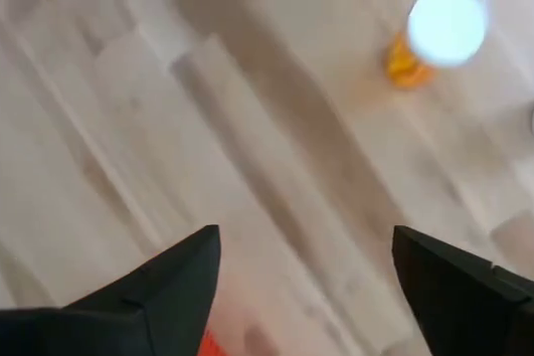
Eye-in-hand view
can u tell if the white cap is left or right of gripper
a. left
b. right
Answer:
b
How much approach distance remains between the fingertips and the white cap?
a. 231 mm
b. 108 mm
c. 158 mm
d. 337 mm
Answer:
b
